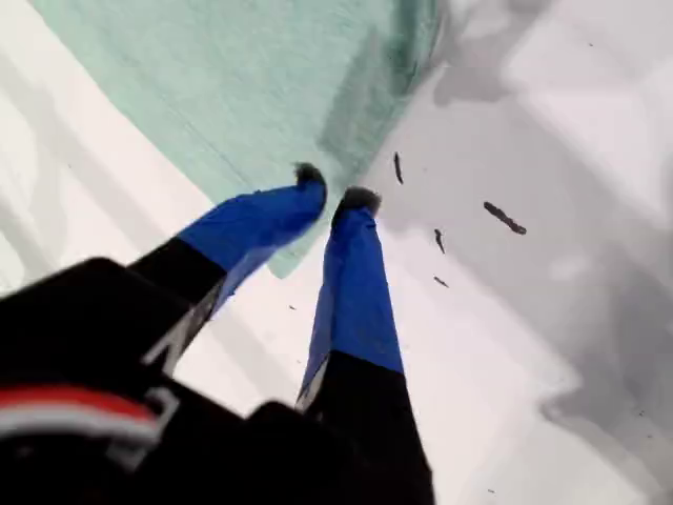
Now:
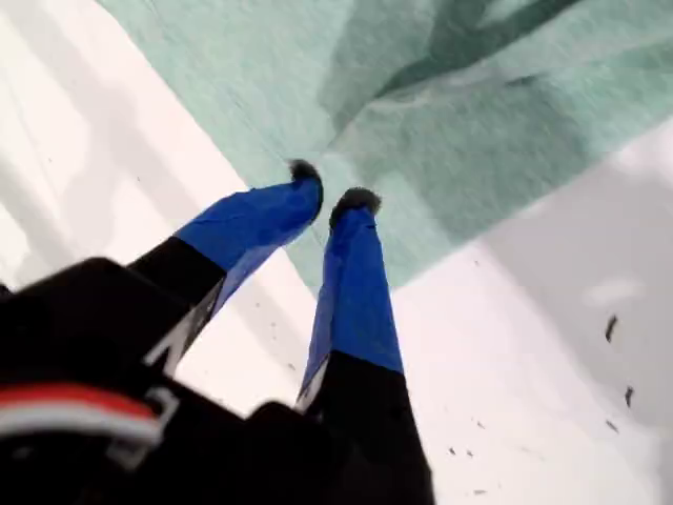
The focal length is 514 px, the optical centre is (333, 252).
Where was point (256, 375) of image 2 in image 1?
[215, 372]
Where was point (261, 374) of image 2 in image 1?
[219, 369]
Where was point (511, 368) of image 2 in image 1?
[408, 299]
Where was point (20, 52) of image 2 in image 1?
out of view
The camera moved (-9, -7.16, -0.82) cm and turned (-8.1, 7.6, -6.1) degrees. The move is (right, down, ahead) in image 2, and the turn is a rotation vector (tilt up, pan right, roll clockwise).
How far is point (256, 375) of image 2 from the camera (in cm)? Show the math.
Same point in image 1: (215, 372)
Lens distortion: small
Without the rotation = (215, 372) rotated by (8.1, -7.6, 6.1) degrees = (135, 284)
Shift in x = 135 - 256 = -121 px
Pixels from centre = 135 - 333 = -198 px
Depth = (focal length × move right - pixels from centre × move ahead) / shift = (514 × (-9) - (-198) × (-0.82)) / (-121) = (-4626 - 162.36) / (-121) = -4788.36 / (-121) = 39.6 cm
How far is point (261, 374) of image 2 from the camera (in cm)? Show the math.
Same point in image 1: (219, 369)
Lens distortion: small
Without the rotation = (219, 369) rotated by (8.1, -7.6, 6.1) degrees = (140, 281)
Shift in x = 140 - 261 = -121 px
Pixels from centre = 140 - 333 = -193 px
Depth = (focal length × move right - pixels from centre × move ahead) / shift = (514 × (-9) - (-193) × (-0.82)) / (-121) = (-4626 - 158.26) / (-121) = -4784.26 / (-121) = 39.5 cm
